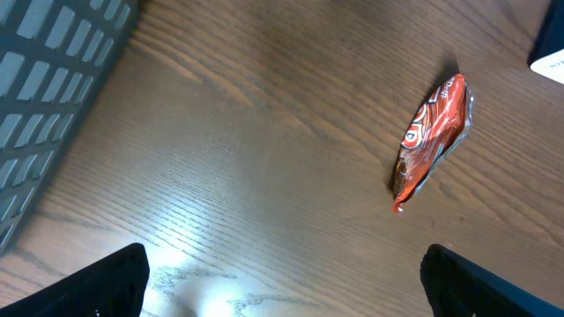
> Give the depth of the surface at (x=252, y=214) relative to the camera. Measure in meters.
0.322
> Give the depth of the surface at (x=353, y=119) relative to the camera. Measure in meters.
0.327
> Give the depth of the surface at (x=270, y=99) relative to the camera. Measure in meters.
0.313
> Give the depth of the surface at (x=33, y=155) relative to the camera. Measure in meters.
0.223
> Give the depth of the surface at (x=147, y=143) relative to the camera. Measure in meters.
0.302
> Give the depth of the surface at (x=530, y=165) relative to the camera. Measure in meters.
0.360
